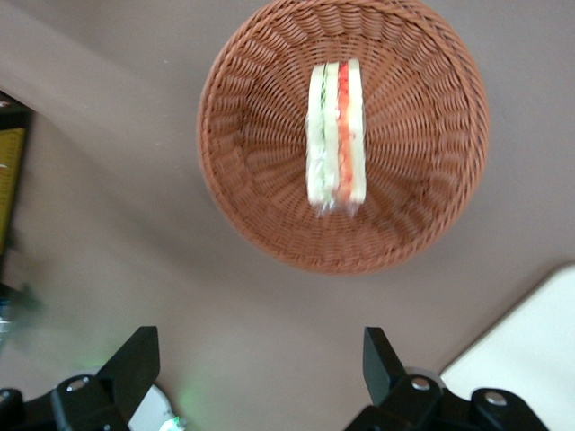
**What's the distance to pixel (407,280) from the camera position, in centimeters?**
Pixel (407,280) sits 46 cm from the camera.

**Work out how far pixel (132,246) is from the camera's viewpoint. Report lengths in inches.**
In this image, the depth of pixel (132,246) is roughly 20 in.

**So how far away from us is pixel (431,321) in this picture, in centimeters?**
The z-distance from the camera to pixel (431,321) is 48 cm.

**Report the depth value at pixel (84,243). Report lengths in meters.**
The camera is separated from pixel (84,243) by 0.53 m.

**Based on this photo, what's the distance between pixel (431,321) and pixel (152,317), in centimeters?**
The real-world distance between pixel (431,321) and pixel (152,317) is approximately 43 cm.

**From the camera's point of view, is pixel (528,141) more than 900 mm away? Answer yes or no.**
No

